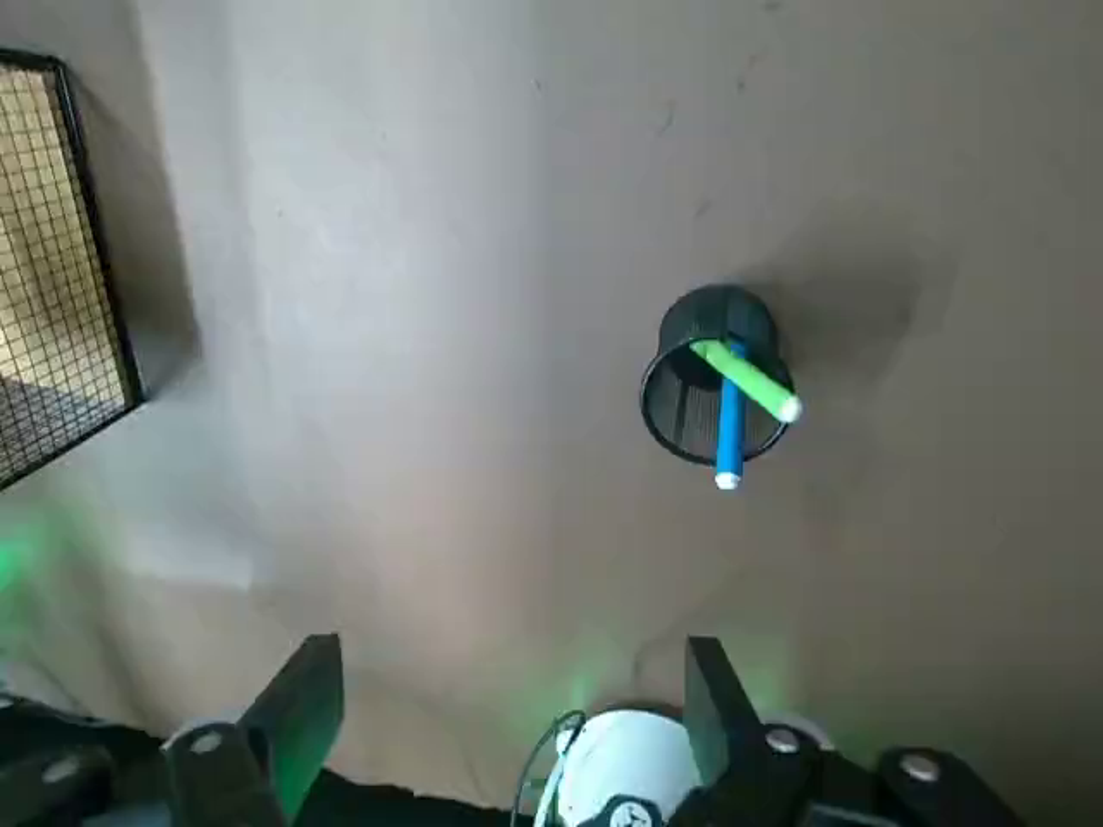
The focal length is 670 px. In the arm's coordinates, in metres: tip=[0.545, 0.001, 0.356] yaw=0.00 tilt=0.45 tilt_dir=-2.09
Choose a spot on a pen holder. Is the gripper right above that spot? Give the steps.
Pen holder: pixel (691, 404)
Going straight down, the gripper lands at: (661, 252)
Offset right in the picture ~ 0.031 m
Offset up in the picture ~ -0.101 m
Picture right, in the arm's axes = (cos(yaw), sin(yaw)) = (cos(0.00), sin(0.00)) = (1.000, 0.000)
Picture up, in the arm's axes = (-sin(yaw), cos(yaw)) = (0.000, 1.000)
Move = offset right * picture right + offset up * picture up = 0.031 * (1.000, 0.000) + (-0.101) * (0.000, 1.000) = (0.031, -0.101) m
Target = tip + move = (0.545, 0.001) + (0.031, -0.101) = (0.576, -0.100) m
Distance to move = sqrt(0.031**2 + (-0.101)**2) = 0.106 m
Lined up (within 0.02 m)? 0.106 >= 0.02, so no
